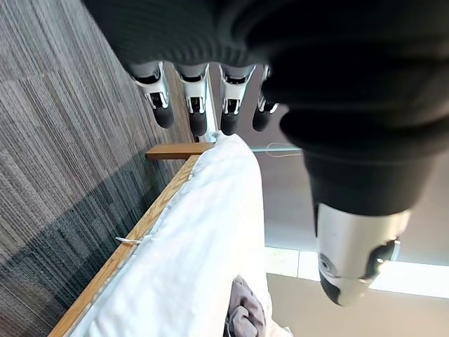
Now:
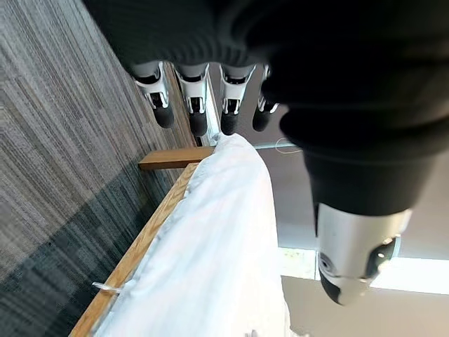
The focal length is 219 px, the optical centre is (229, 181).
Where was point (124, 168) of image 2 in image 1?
[134, 155]
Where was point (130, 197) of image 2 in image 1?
[137, 182]
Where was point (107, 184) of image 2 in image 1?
[120, 167]
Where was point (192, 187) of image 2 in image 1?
[195, 171]
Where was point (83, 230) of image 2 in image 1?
[98, 204]
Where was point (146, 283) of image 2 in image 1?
[163, 233]
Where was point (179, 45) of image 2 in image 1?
on the gripper
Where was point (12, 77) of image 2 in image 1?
[56, 69]
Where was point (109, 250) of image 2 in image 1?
[117, 225]
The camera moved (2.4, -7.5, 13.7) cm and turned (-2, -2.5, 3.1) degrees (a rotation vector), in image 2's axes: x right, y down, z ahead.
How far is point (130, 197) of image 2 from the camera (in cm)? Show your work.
In image 1: (137, 182)
Lens distortion: small
Corrected for the turn = (137, 182) rotated by (2, 2.5, -3.1) degrees = (148, 179)
Parallax in x = 148 - 130 = 18 px
Pixels from centre = 148 - 229 = -81 px
Depth = (focal length · move right - pixels from centre · move ahead) / parallax = (219 · 2.4 - (-81) · 13.7) / 18 = (525.6 - (-1109.7)) / 18 = 1635.3 / 18 = 90.8 cm
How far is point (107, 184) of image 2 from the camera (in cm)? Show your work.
In image 1: (120, 167)
Lens distortion: small
Corrected for the turn = (120, 167) rotated by (2, 2.5, -3.1) degrees = (131, 165)
Parallax in x = 131 - 107 = 24 px
Pixels from centre = 131 - 229 = -98 px
Depth = (focal length · move right - pixels from centre · move ahead) / parallax = (219 · 2.4 - (-98) · 13.7) / 24 = (525.6 - (-1342.6)) / 24 = 1868.2 / 24 = 77.8 cm
